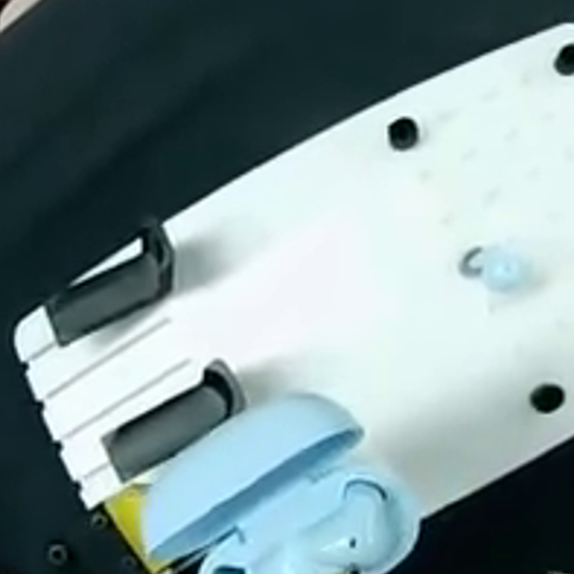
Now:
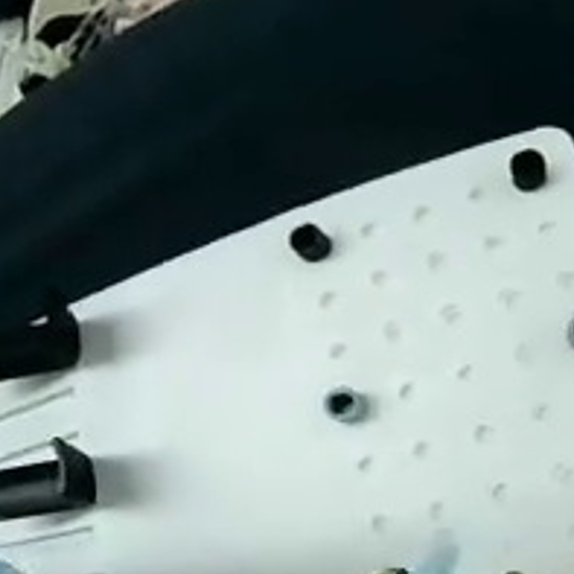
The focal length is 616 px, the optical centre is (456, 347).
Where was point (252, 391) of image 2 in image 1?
[378, 269]
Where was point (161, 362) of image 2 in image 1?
[275, 265]
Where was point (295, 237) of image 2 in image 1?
[392, 128]
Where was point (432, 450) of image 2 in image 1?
[546, 282]
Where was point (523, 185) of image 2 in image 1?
[563, 69]
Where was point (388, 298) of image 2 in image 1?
[480, 170]
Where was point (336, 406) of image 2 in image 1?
[467, 260]
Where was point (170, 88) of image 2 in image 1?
[180, 13]
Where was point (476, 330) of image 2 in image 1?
[558, 186]
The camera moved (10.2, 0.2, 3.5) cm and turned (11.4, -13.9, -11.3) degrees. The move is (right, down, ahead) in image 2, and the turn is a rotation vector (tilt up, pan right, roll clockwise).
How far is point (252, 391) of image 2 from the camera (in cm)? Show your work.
Match in image 1: (378, 269)
Lens distortion: too large to triangulate
Depth by eye: about 20.8 cm
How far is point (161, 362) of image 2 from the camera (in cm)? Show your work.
Match in image 1: (275, 265)
Lens distortion: too large to triangulate
Depth by eye: about 21.7 cm
